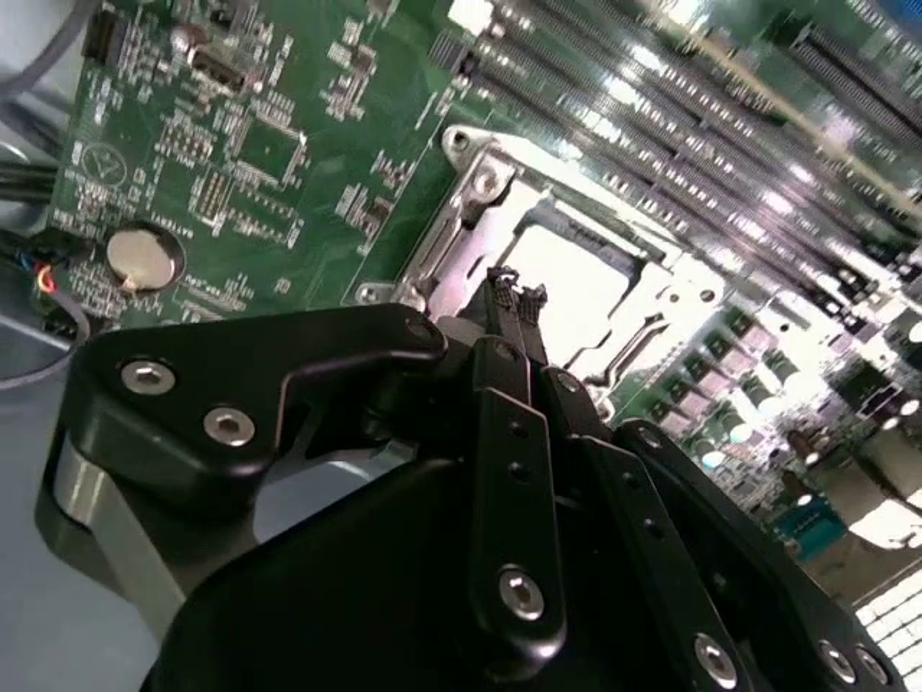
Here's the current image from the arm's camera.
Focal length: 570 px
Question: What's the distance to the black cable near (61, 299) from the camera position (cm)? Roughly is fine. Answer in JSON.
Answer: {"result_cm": 17}

